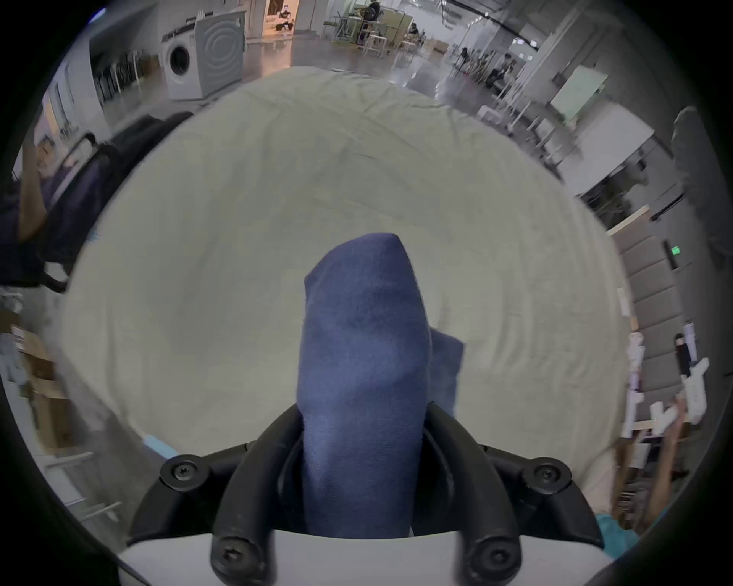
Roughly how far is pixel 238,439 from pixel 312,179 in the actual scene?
38.4cm
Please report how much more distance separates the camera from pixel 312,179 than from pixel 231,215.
5.2cm
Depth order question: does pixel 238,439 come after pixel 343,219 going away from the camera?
no
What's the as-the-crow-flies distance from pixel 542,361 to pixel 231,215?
57.9cm
